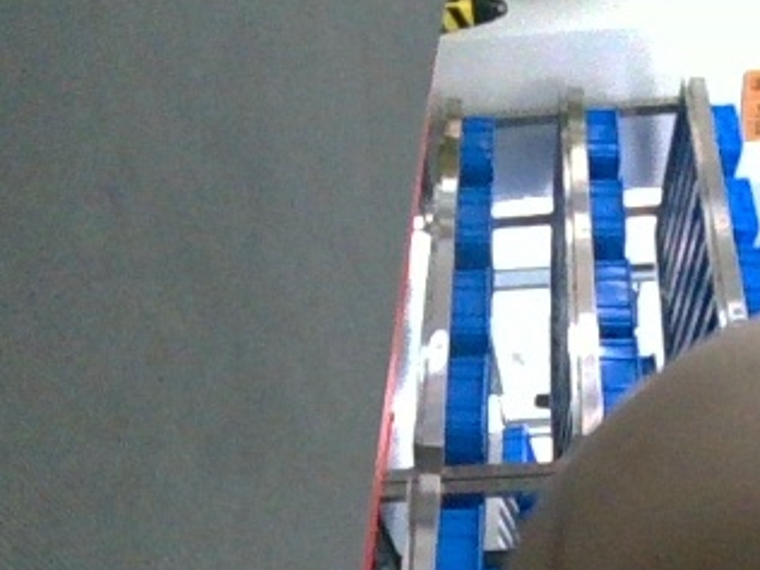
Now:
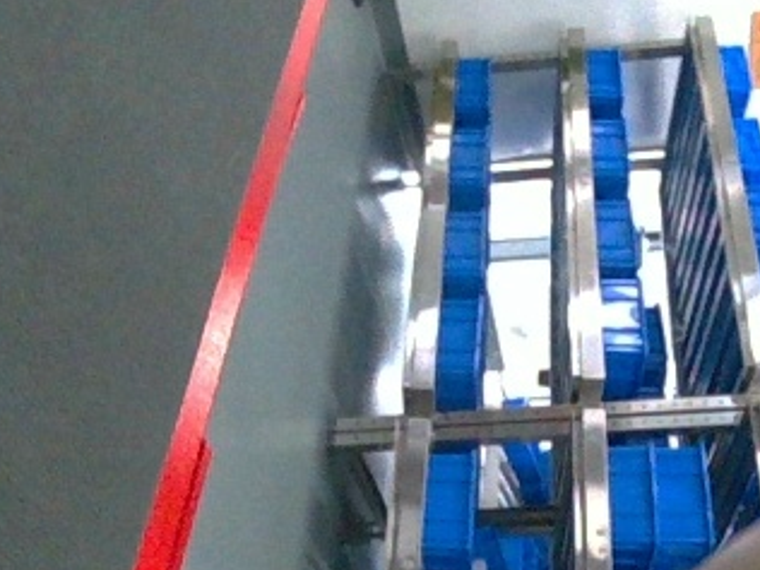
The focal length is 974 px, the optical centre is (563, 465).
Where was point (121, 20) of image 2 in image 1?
[313, 472]
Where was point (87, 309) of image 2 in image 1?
out of view
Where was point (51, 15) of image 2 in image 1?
[288, 511]
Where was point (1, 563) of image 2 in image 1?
out of view
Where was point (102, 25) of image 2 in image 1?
[306, 488]
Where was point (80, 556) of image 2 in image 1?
out of view
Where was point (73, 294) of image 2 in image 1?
out of view
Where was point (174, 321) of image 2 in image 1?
out of view
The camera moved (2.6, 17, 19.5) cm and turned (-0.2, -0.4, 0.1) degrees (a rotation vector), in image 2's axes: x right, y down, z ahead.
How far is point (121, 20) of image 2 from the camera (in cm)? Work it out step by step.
Same point in image 1: (313, 472)
Lens distortion: small
Corrected for the turn = (313, 472) rotated by (0.2, 0.4, -0.1) degrees = (320, 469)
Disparity in y = 469 - 20 = 449 px
Pixels from centre = 469 - 465 = 4 px
Depth = (focal length * move down - pixels from centre * move ahead) / disparity = (974 * 17 - 4 * 19.5) / 449 = (16558 - 78) / 449 = 16480 / 449 = 36.7 cm
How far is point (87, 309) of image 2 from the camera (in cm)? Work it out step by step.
Same point in image 1: out of view, so can't triangulate
Estimated depth ≈ 32.0 cm
